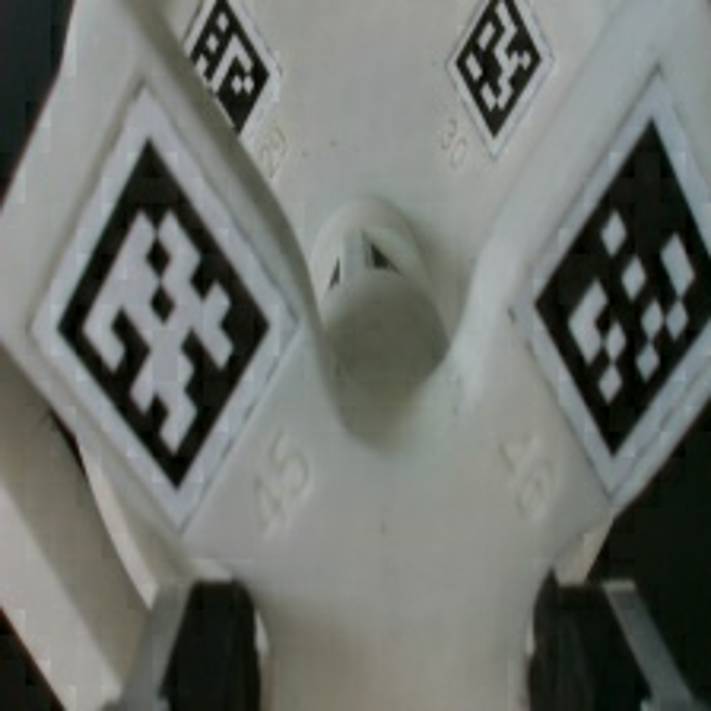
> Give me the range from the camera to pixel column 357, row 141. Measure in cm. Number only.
13.9
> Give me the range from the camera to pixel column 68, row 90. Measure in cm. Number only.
4.6
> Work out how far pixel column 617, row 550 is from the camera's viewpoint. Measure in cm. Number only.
20.1
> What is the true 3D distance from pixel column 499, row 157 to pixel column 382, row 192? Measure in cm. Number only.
3.4
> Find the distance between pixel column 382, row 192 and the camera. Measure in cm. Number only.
14.2
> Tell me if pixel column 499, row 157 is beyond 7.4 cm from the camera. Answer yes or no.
Yes.
